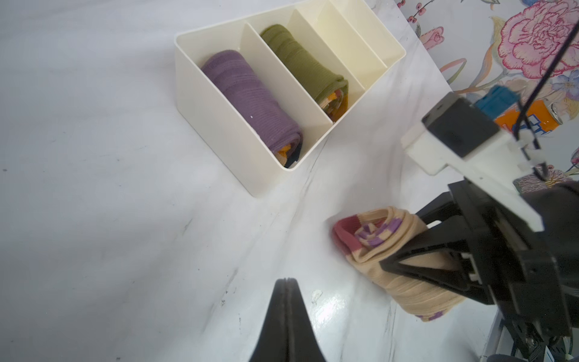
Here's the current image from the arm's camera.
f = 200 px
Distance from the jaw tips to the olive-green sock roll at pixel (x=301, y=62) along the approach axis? Roughly 160 mm.
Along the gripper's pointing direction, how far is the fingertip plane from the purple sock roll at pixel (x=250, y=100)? About 108 mm, forward only.
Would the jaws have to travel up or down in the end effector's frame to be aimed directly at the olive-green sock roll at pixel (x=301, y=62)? Move the gripper up.
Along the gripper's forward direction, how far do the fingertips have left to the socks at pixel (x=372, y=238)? The socks at pixel (x=372, y=238) are 81 mm ahead.
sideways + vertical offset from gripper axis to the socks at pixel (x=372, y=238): Move the gripper 81 mm right and 45 mm down.
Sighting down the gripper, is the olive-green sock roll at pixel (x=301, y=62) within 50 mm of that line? no
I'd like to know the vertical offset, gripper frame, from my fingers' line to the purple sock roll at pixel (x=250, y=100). Just 66 mm up.
